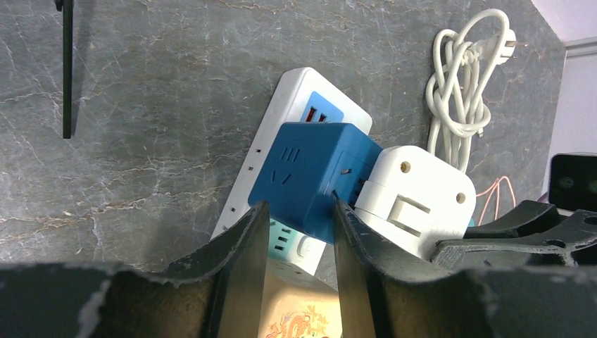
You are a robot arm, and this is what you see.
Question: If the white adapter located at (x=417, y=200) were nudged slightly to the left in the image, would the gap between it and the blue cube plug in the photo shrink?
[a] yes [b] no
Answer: a

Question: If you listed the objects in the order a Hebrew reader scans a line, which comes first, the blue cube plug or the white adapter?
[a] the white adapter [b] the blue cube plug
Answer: a

